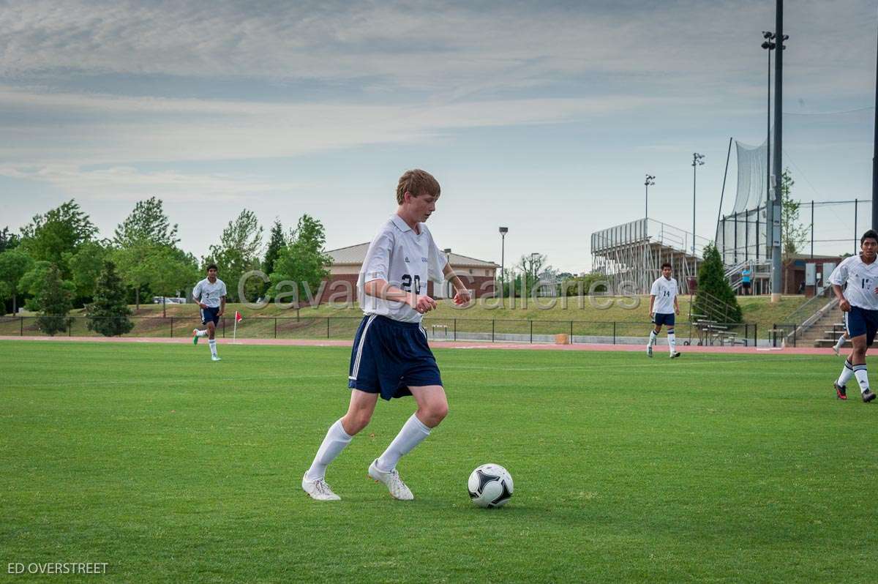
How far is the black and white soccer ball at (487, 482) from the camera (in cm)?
605.1
